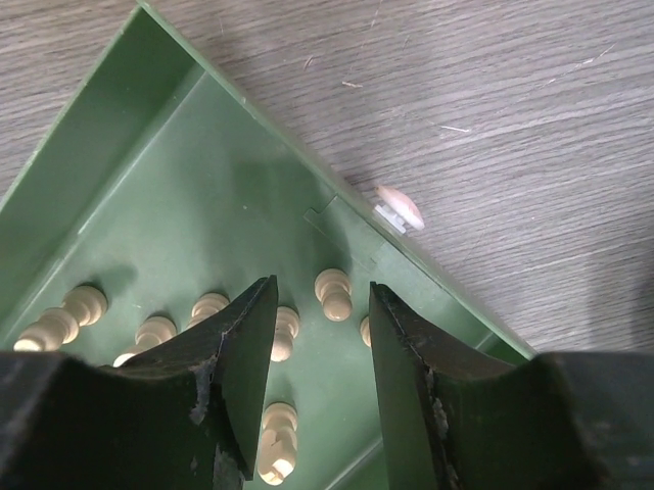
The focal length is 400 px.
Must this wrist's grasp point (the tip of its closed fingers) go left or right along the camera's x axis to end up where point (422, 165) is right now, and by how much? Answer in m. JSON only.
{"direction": "right", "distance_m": 0.043}

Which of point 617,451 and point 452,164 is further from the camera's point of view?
point 452,164

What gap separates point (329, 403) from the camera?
0.643ft

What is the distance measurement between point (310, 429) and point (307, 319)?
0.060 metres

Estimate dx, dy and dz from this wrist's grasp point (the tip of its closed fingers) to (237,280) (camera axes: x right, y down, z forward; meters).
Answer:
(-0.037, -0.002, 0.028)

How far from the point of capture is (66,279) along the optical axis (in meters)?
0.172

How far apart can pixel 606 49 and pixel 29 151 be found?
0.782 ft

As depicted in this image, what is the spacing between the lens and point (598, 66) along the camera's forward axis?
16.3 cm

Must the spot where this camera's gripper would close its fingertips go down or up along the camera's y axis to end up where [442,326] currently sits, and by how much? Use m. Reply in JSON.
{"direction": "down", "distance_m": 0.021}

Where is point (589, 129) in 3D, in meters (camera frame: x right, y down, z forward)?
(0.112, -0.049, 0.170)

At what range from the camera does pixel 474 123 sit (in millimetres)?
166

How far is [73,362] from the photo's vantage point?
0.037 metres

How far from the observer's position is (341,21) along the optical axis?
6.05 inches

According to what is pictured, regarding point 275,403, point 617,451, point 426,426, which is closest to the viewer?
point 617,451

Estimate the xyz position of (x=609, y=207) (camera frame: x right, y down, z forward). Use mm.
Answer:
(127, -17, 179)

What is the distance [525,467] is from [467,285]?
0.153 metres

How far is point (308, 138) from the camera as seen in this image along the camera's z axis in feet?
0.538

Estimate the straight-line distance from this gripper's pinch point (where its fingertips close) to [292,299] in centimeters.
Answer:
3.5

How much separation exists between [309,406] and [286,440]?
0.084 feet

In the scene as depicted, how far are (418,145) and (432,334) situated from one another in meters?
0.098

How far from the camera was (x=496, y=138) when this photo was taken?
16.9 centimetres

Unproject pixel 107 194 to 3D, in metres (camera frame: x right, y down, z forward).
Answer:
(-0.091, -0.021, 0.163)

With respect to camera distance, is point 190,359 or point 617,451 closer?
point 617,451

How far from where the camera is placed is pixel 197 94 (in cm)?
15.6

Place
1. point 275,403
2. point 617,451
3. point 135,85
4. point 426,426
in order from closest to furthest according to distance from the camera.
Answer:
point 617,451, point 426,426, point 135,85, point 275,403

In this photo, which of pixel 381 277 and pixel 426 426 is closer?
pixel 426 426

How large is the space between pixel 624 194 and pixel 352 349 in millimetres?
143
